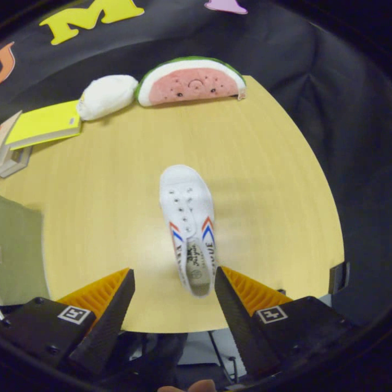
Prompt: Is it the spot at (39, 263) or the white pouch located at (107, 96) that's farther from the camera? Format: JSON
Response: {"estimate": "white pouch located at (107, 96)"}

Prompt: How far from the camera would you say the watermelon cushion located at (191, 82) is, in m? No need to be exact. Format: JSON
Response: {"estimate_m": 0.32}

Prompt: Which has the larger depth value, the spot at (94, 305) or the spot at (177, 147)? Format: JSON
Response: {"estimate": "spot at (177, 147)"}

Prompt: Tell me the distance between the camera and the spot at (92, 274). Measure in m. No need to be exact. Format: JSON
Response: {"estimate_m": 0.25}

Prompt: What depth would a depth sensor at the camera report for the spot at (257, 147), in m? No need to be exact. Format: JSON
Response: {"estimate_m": 0.33}

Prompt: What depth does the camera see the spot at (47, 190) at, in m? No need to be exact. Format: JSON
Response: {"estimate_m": 0.33}

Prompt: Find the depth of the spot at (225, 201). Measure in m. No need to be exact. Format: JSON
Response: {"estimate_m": 0.30}

